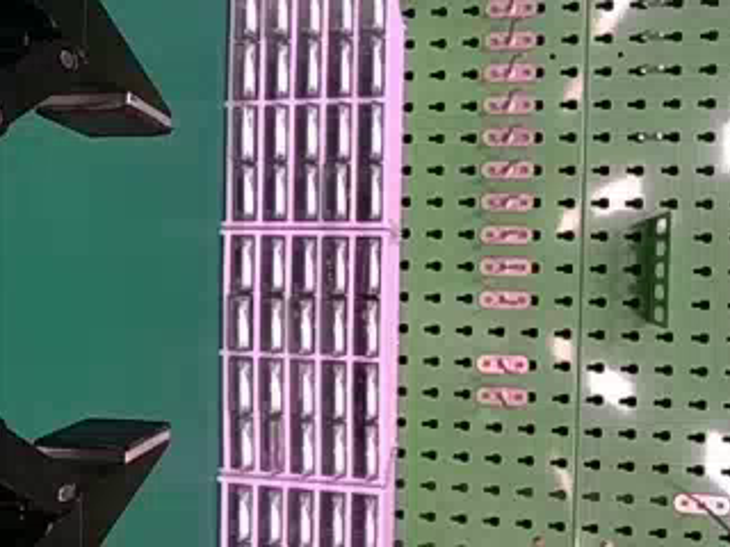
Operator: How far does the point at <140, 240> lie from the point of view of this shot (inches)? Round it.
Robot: ~20 in
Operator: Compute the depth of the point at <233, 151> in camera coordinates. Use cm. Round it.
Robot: ~66 cm
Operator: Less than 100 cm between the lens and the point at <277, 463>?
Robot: Yes
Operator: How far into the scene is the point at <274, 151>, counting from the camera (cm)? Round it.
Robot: ~65 cm
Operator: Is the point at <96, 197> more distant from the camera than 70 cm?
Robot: No
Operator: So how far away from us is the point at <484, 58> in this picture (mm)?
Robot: ~750 mm
